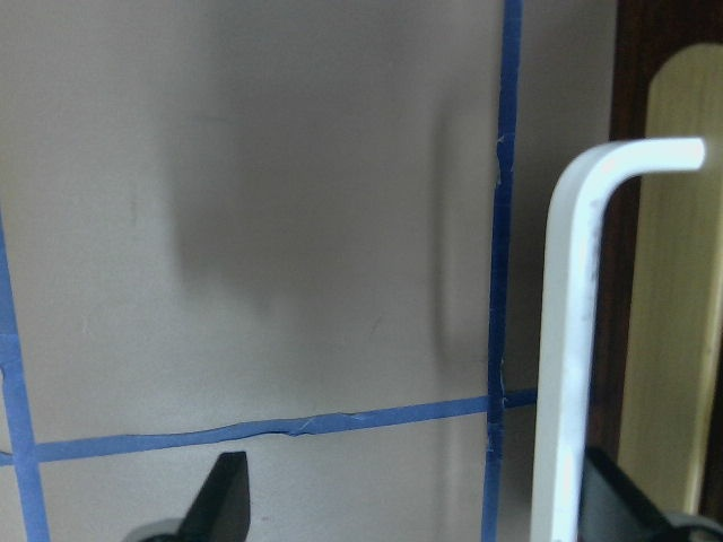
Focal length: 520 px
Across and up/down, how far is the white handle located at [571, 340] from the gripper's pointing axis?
right: 5.2 centimeters, then up: 3.6 centimeters
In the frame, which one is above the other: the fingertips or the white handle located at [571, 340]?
the white handle located at [571, 340]
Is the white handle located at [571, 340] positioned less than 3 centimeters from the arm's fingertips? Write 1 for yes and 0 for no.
0
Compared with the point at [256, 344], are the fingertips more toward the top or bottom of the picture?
bottom
